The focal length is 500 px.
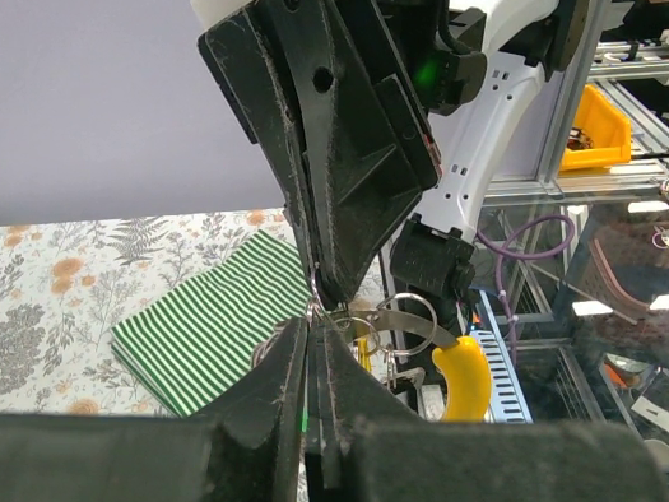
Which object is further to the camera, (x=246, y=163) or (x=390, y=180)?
(x=246, y=163)

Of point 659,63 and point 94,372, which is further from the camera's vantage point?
point 659,63

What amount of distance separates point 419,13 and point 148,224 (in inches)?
25.18

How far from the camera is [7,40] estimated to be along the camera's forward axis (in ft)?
2.28

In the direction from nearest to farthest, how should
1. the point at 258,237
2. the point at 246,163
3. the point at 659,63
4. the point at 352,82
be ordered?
the point at 352,82 → the point at 258,237 → the point at 246,163 → the point at 659,63

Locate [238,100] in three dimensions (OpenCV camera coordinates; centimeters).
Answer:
(-3.8, -6.0, 19.7)

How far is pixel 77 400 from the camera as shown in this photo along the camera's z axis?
0.56 meters

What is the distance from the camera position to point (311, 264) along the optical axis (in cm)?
16.3

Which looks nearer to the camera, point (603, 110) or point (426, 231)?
point (426, 231)

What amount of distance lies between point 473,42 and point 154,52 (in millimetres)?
540

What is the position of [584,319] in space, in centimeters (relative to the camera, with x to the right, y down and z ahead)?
(31.5, 8.6, 63.1)

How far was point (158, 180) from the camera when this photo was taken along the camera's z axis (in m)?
0.85

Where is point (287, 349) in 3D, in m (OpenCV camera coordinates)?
(-0.011, 0.022, 0.111)

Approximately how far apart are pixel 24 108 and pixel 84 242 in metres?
0.23

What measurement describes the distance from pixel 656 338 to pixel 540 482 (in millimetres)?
692

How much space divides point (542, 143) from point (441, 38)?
0.59 meters

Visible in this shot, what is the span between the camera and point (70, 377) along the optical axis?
1.931ft

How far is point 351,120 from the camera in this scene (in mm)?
205

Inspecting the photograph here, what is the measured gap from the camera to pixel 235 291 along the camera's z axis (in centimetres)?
67.7

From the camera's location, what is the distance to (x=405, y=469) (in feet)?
0.10

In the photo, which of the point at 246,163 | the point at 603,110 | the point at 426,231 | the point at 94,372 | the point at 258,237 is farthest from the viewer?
the point at 603,110

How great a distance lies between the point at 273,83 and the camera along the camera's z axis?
190mm

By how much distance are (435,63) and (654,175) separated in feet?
2.43
